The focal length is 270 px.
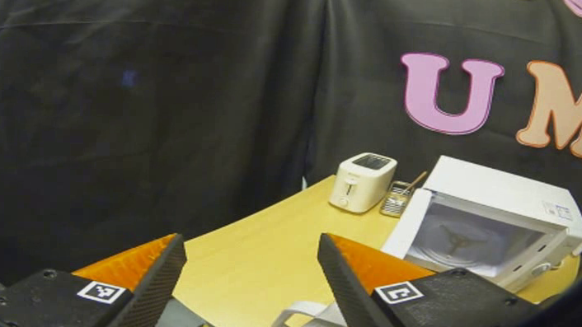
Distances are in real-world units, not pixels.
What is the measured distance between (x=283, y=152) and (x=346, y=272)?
88.8 cm

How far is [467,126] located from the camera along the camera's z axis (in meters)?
0.669

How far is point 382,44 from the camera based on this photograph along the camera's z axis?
2.529ft

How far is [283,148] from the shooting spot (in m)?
0.977

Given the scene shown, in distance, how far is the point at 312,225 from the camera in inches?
27.39

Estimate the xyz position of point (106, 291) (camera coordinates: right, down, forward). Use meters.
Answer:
(-0.059, 0.053, 0.063)

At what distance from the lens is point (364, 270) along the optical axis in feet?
0.363

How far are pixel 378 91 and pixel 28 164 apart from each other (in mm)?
1061

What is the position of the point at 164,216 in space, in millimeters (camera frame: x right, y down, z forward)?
(-375, 191, 717)

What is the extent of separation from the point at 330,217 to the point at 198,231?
1.446 ft

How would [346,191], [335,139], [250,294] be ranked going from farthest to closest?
[335,139]
[346,191]
[250,294]

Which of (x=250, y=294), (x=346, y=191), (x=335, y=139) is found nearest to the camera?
(x=250, y=294)

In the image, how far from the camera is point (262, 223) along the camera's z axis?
68.9cm

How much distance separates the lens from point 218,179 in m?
0.819

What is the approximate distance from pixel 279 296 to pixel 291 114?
699 millimetres

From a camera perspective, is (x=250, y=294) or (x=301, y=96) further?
(x=301, y=96)

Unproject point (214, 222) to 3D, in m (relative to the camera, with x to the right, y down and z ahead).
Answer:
(-0.258, 0.239, 0.866)

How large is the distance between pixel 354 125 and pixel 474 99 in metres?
0.443

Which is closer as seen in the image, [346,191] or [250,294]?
[250,294]

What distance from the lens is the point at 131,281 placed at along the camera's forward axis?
0.082m

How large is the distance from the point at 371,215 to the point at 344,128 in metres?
0.385

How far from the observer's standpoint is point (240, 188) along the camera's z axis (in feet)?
2.941
